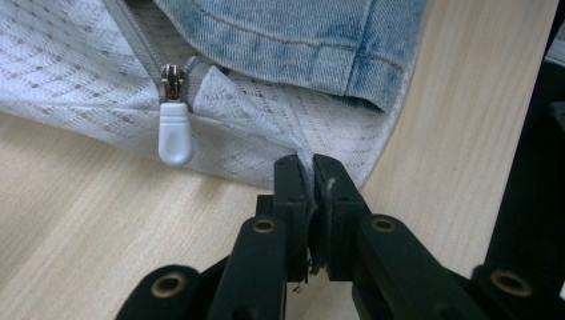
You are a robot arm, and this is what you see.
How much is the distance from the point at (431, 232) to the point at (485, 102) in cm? 6.6 centimeters
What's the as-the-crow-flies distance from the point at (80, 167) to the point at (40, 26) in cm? 5.3 centimeters
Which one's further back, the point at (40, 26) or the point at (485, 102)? the point at (485, 102)
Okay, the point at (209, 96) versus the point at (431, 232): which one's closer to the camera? the point at (209, 96)
